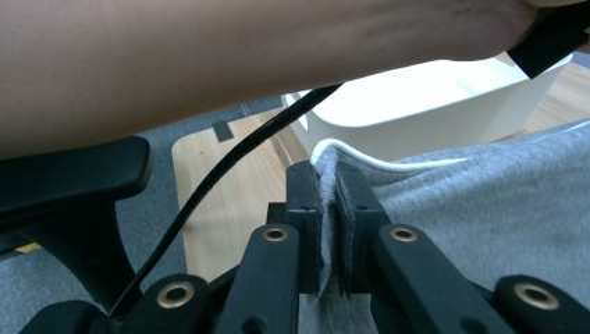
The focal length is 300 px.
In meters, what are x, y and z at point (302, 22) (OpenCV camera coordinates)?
(0.003, -0.059, 0.124)

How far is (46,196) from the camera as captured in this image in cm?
27.0

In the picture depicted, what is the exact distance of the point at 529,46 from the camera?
0.17 metres

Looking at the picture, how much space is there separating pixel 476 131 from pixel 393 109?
0.414 feet

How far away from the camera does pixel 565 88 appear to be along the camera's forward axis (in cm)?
41.2

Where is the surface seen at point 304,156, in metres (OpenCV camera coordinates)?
(0.012, -0.012, 0.371)

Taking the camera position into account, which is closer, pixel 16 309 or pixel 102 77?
pixel 102 77

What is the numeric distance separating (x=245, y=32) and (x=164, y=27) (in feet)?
0.11

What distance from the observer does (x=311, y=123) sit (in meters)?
0.30

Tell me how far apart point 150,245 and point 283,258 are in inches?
45.23

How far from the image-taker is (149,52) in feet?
0.41

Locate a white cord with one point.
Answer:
[379,162]

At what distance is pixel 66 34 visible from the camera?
0.12 metres

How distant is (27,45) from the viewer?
120 mm

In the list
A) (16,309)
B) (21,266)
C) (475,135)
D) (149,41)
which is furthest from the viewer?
(21,266)

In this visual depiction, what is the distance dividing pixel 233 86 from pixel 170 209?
1148 mm

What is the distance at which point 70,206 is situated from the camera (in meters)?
0.28

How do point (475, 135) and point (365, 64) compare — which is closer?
point (365, 64)
